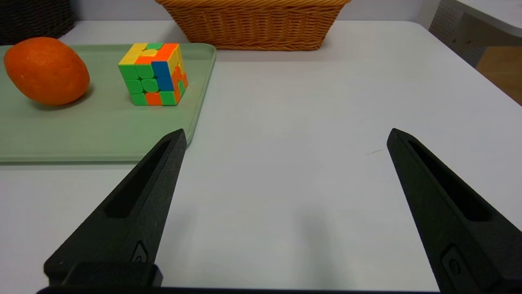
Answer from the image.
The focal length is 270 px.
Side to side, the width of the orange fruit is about 2.8 inches.
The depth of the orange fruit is 11.3 inches.
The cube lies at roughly 11.3 inches from the camera.
